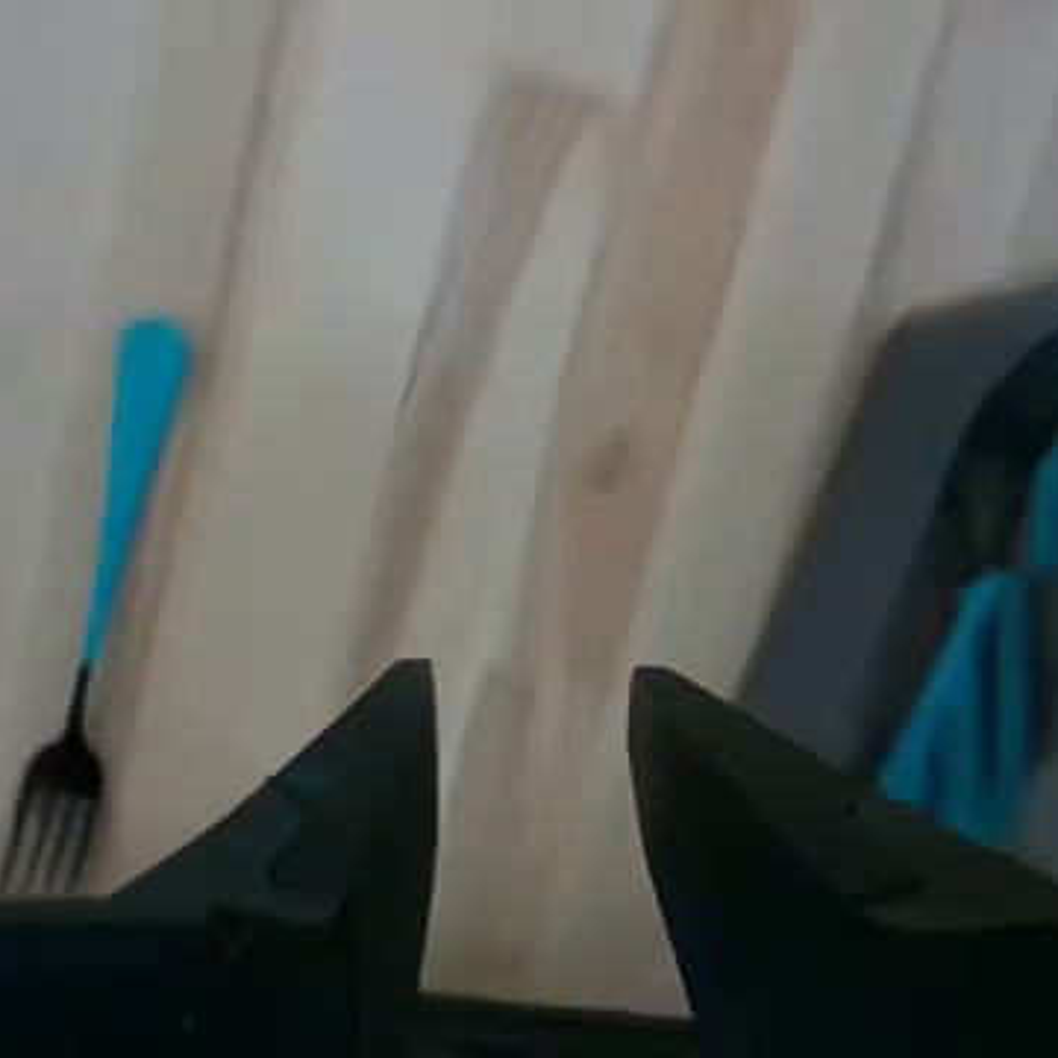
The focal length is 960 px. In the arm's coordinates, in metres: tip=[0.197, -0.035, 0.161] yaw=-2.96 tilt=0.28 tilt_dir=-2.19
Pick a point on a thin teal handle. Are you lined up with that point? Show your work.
Thin teal handle: pixel (151, 357)
Spot straight below the gripper: (366, 516)
Offset right in the image ≈ -0.058 m
Offset up in the image ≈ 0.045 m
Image right, in the arm's axes = (cos(yaw), sin(yaw)) = (cos(-2.96), sin(-2.96)) = (-0.984, -0.181)
Image up, in the arm's axes = (-sin(yaw), cos(yaw)) = (0.181, -0.984)
Move = offset right × image right + offset up × image up = -0.058 × (-0.984, -0.181) + 0.045 × (0.181, -0.984) = (0.065, -0.034) m
Goal = tip + move = (0.197, -0.035) + (0.065, -0.034) = (0.262, -0.069) m
Length of the move = √(0.065² + (-0.034)²) = 0.073 m
Lined up (within 0.02 m)? 0.073 ≥ 0.02, so no
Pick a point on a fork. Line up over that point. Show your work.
Fork: pixel (60, 797)
Spot straight below the gripper: (366, 516)
Offset right in the image ≈ -0.091 m
Offset up in the image ≈ -0.080 m
Image right, in the arm's axes = (cos(yaw), sin(yaw)) = (cos(-2.96), sin(-2.96)) = (-0.984, -0.181)
Image up, in the arm's axes = (-sin(yaw), cos(yaw)) = (0.181, -0.984)
Move = offset right × image right + offset up × image up = -0.091 × (-0.984, -0.181) + (-0.080) × (0.181, -0.984) = (0.075, 0.095) m
Goal = tip + move = (0.197, -0.035) + (0.075, 0.095) = (0.272, 0.060) m
Length of the move = √(0.075² + 0.095²) = 0.121 m
Lined up to begin with (within 0.02 m)? 0.121 ≥ 0.02, so no
